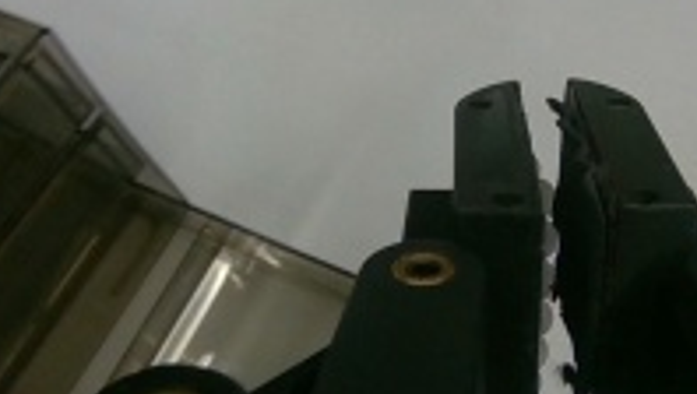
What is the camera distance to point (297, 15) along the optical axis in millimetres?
313

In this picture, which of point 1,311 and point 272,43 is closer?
point 1,311

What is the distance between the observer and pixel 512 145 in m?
0.087

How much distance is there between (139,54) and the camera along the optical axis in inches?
12.41

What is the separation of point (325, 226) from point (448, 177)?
0.046 metres

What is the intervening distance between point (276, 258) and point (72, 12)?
14.4cm

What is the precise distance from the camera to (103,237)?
249 millimetres

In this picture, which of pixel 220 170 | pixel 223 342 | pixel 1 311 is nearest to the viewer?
pixel 1 311

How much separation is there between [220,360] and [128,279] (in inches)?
1.72

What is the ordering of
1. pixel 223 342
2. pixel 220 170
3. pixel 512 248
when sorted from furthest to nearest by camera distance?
1. pixel 220 170
2. pixel 223 342
3. pixel 512 248

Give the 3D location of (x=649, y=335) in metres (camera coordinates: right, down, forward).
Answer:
(0.031, 0.015, 0.077)

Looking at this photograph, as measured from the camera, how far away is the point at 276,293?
264 millimetres

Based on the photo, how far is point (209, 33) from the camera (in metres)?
0.315

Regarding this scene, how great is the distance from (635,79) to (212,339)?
177 mm

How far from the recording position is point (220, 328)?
26.2cm

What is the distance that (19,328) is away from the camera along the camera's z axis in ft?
0.755

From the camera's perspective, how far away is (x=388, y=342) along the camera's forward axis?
0.065m

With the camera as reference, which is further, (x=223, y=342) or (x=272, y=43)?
(x=272, y=43)

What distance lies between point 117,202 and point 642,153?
0.191 meters

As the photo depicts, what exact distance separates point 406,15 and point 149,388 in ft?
0.849

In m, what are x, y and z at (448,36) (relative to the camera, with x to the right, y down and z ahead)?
(0.040, -0.064, 0.298)

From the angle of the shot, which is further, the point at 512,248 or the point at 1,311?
the point at 1,311

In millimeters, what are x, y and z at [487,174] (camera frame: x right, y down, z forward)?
(15, -3, 83)
